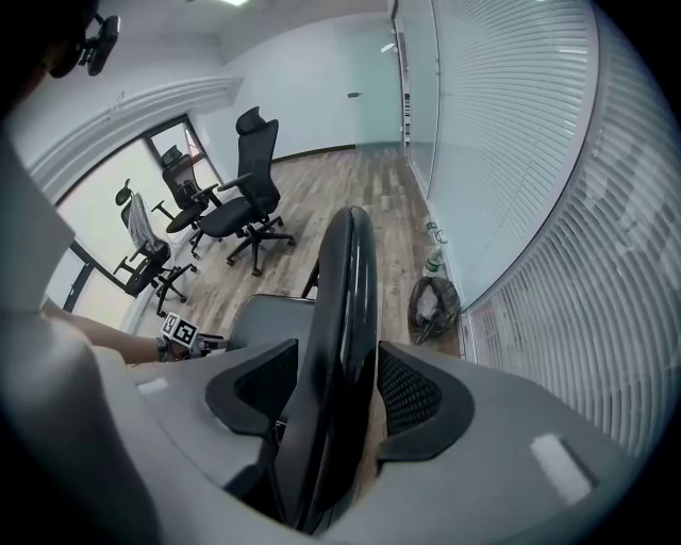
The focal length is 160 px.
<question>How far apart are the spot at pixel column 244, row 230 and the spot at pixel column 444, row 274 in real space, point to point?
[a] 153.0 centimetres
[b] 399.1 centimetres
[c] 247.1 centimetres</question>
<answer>[a] 153.0 centimetres</answer>
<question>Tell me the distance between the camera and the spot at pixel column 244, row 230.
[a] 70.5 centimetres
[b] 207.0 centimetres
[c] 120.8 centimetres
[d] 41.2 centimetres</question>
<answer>[c] 120.8 centimetres</answer>
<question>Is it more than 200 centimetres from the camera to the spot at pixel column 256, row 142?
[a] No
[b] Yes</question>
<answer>[a] No</answer>
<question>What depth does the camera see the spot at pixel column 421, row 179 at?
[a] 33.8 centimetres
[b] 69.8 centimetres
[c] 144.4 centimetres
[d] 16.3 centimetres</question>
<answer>[c] 144.4 centimetres</answer>
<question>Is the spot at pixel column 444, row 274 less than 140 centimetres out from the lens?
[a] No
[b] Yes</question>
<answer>[b] Yes</answer>
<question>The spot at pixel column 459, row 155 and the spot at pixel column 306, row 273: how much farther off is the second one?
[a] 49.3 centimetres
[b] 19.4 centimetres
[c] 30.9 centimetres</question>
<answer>[a] 49.3 centimetres</answer>
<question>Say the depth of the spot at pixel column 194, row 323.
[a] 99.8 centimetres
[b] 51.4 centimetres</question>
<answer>[a] 99.8 centimetres</answer>
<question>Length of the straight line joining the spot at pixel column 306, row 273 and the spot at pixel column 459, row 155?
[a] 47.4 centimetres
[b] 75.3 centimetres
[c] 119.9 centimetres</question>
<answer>[c] 119.9 centimetres</answer>
